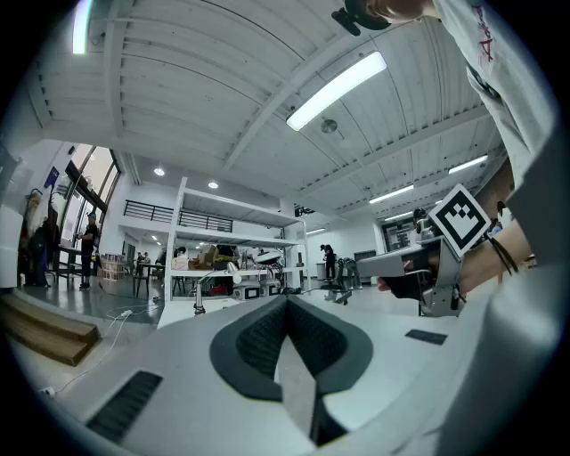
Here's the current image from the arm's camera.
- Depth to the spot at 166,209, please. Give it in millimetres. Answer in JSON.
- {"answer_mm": 5101}
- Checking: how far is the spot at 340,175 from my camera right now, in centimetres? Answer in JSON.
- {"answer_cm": 255.3}
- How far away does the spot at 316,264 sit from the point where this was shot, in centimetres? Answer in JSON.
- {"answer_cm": 582.5}
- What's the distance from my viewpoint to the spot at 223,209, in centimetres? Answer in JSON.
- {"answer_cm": 175.3}
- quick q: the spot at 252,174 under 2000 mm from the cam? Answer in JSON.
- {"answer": false}
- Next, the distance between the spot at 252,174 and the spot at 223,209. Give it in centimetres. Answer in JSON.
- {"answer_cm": 112.9}
